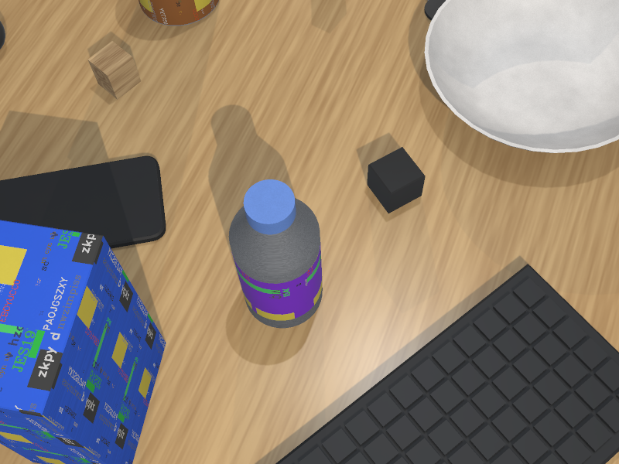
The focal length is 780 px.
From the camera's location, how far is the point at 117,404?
46.5 cm

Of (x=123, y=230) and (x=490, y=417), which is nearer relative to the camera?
(x=490, y=417)

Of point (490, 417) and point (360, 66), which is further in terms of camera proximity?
point (360, 66)

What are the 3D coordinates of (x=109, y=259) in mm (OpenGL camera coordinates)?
(-108, -15, -418)

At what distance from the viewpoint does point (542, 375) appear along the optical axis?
51.8cm

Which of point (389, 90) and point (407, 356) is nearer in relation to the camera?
point (407, 356)

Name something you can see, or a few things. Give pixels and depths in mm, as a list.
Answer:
- block (114,69): 629 mm
- bottle (277,255): 466 mm
- bowl (529,70): 649 mm

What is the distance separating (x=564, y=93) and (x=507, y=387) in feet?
0.859

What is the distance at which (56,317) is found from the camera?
0.382 meters

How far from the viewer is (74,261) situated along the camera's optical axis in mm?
396

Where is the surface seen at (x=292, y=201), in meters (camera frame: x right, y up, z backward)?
(-0.010, 0.018, -0.450)

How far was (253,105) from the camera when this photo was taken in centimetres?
64.7

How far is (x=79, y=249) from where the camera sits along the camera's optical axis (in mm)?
400

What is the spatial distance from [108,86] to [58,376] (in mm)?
335

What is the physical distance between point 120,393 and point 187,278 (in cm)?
12.6

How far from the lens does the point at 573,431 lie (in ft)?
1.640

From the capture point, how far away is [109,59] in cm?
63.4

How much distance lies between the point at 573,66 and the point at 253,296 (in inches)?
13.52
